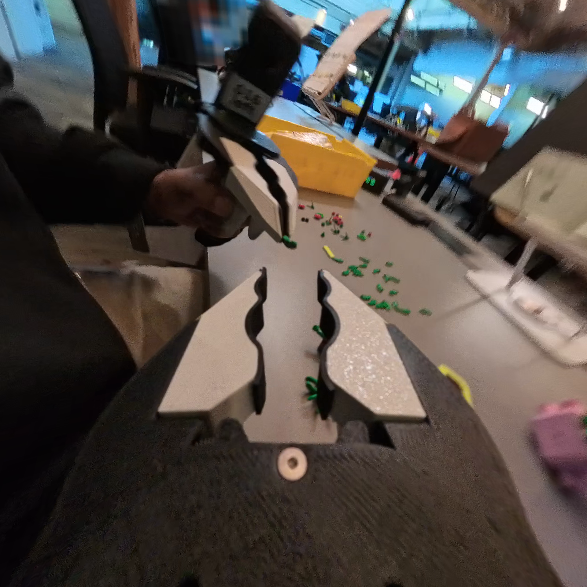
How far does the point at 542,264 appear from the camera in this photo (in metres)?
1.649

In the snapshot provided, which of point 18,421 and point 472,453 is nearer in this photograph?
point 472,453

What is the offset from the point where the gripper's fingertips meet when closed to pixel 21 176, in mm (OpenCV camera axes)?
(-276, -104, 97)

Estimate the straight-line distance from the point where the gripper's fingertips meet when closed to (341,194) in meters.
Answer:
0.598

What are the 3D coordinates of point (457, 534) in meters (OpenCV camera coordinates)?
(0.027, 0.040, 0.041)

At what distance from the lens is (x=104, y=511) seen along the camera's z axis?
0.046 meters

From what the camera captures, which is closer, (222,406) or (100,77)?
(222,406)

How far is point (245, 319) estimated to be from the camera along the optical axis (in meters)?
0.094

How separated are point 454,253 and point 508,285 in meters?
0.130

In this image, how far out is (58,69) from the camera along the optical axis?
3.433 metres

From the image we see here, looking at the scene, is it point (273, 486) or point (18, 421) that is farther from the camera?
point (18, 421)

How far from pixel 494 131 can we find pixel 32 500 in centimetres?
285.9

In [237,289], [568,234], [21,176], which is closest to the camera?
[237,289]

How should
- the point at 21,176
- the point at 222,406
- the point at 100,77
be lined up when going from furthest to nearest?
1. the point at 100,77
2. the point at 21,176
3. the point at 222,406

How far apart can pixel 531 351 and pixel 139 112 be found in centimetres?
128.4

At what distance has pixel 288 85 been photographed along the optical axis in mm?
1817

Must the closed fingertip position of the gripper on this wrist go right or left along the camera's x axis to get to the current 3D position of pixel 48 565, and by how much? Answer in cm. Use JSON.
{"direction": "left", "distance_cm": 4.1}

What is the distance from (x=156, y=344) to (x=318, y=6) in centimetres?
697.4

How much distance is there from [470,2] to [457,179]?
217.01 inches

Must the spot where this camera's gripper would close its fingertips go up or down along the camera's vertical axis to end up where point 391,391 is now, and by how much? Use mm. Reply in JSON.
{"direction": "down", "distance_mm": 42}

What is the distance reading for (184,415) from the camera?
63mm

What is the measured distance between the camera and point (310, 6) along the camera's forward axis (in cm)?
457.0

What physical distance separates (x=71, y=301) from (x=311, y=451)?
23.8 cm

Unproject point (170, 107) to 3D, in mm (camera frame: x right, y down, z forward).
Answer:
(-597, -902, 1194)

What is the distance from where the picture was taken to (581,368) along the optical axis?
1.292 feet

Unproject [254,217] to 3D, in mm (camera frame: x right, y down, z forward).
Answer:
(-28, -54, 174)

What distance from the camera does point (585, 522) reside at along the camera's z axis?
0.699ft
